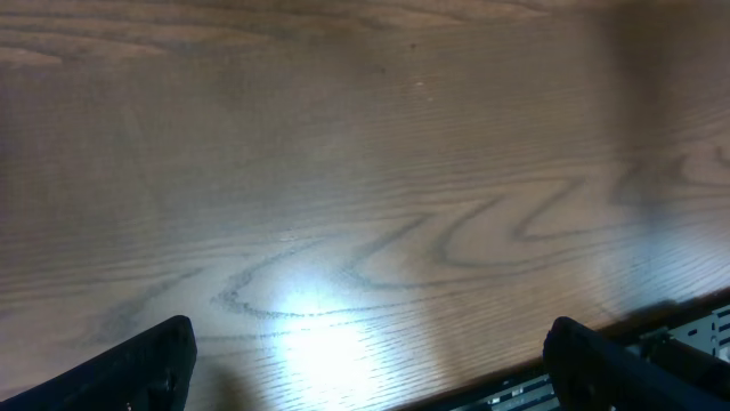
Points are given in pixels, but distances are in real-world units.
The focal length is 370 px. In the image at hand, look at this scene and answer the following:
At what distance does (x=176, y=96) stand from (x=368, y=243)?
0.214 m

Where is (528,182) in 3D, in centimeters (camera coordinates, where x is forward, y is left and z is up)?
(40.5, -17.6, 2.7)

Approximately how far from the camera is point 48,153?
0.943 ft

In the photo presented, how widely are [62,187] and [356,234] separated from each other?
0.808 ft

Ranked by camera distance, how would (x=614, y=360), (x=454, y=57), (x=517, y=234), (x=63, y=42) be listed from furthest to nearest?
(x=517, y=234) > (x=454, y=57) > (x=63, y=42) > (x=614, y=360)

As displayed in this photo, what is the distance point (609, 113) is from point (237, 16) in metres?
0.409

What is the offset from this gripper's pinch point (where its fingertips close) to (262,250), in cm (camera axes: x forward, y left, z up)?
(24.4, 9.5, -0.7)

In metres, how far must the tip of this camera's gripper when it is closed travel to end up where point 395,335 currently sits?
0.306

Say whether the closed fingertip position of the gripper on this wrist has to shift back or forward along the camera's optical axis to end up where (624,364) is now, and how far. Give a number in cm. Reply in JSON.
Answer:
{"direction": "back", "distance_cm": 2.7}

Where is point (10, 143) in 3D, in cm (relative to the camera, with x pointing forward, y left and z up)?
(28.1, 27.3, 4.8)

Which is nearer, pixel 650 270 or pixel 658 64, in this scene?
pixel 658 64

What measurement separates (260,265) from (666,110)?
1.655ft

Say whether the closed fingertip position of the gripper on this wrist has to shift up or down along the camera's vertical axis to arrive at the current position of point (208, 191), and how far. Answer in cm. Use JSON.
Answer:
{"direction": "up", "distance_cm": 4.7}

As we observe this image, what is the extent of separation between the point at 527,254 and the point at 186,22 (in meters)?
0.403

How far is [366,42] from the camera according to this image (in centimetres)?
34.2

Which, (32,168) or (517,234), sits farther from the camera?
(517,234)

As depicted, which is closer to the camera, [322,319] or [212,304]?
[212,304]

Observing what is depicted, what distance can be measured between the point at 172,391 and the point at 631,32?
54.0cm

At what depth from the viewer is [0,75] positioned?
27.5 cm

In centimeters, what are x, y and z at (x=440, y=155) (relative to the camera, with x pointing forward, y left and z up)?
(37.4, -7.3, 5.1)

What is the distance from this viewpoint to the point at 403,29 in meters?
0.350

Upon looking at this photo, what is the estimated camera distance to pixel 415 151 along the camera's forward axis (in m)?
0.367

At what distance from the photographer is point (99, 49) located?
0.289 m

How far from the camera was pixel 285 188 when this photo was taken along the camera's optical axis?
0.338 meters

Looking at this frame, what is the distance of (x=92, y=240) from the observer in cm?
30.2

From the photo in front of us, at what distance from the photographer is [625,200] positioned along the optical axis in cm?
44.5

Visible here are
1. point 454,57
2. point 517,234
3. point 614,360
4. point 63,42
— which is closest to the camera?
point 614,360
